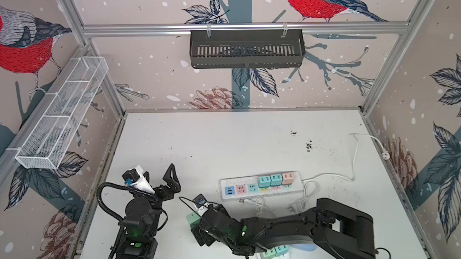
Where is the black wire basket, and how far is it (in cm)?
(209, 49), 95.6 cm
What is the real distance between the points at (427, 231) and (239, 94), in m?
0.888
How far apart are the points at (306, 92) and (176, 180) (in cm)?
75.3
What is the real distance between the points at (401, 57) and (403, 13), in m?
0.176
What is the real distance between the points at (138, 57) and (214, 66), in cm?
36.6
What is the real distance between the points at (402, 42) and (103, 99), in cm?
125.5
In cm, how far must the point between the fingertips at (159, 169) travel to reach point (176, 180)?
8.1
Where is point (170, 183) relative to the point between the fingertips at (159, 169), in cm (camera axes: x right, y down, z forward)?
5.1, 2.8, -8.1
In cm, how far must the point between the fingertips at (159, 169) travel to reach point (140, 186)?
10.8
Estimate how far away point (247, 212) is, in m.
0.925
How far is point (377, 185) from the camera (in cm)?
98.6
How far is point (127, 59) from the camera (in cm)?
107.0
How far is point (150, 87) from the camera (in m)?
1.186
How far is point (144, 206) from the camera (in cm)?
61.7
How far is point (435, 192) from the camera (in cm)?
84.1
